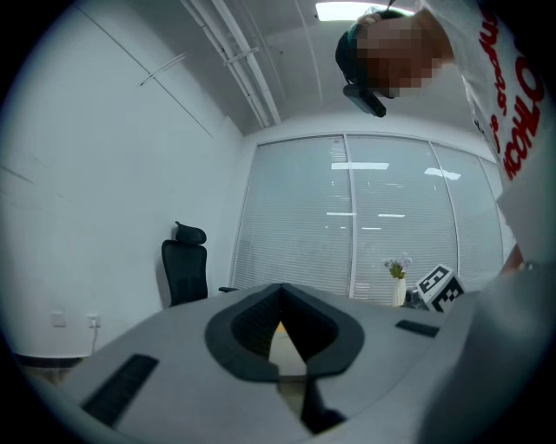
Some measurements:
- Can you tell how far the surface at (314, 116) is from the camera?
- 1380 millimetres
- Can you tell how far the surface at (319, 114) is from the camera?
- 1367 millimetres
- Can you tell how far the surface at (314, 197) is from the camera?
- 1135 millimetres
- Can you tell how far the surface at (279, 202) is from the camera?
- 1232 millimetres
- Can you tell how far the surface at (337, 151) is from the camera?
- 1173 millimetres
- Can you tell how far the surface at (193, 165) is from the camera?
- 1006 millimetres
